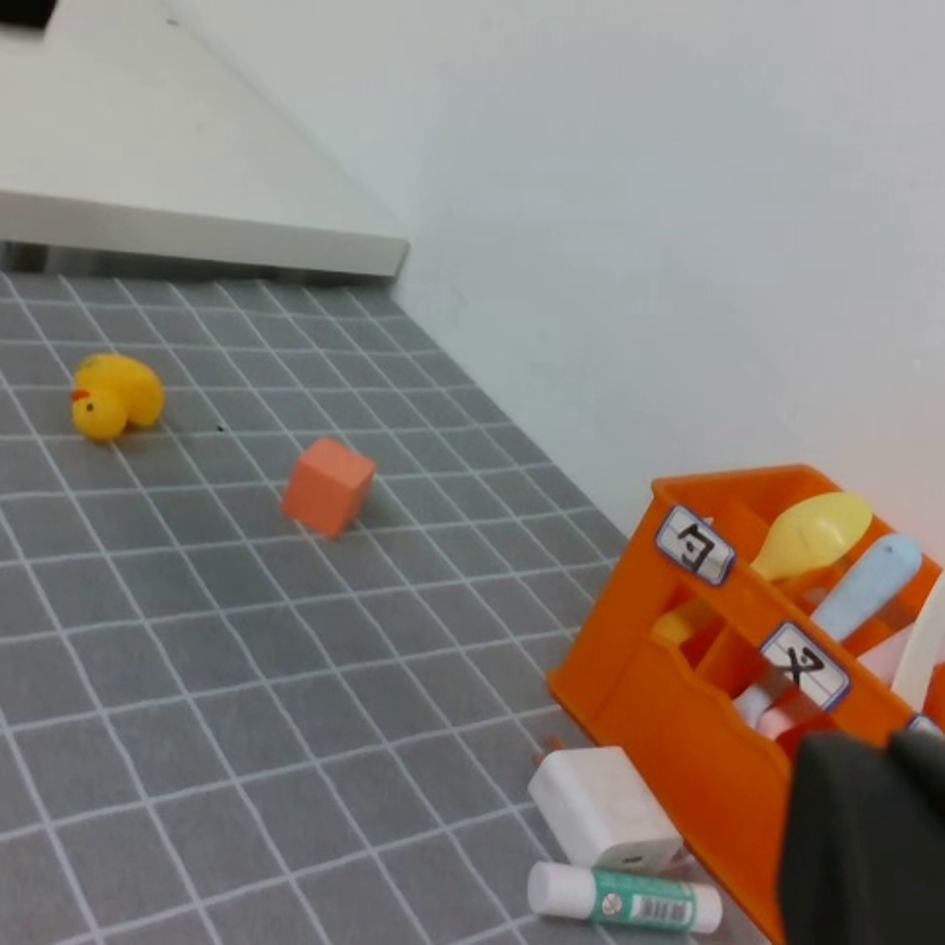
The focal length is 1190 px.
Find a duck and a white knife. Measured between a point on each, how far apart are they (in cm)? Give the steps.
Duck: at (119, 392), depth ≈ 64.6 cm
White knife: at (910, 684), depth ≈ 49.3 cm
Gap in the image plane ≈ 38.5 cm
Depth gap = 64.6 − 49.3 = 15.3 cm
Total distance = √(gap in the image plane² + depth gap²) = √(38.5² + 15.3²) = 41.4 cm
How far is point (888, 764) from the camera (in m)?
0.11
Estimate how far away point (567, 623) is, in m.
0.65
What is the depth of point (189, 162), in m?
0.93
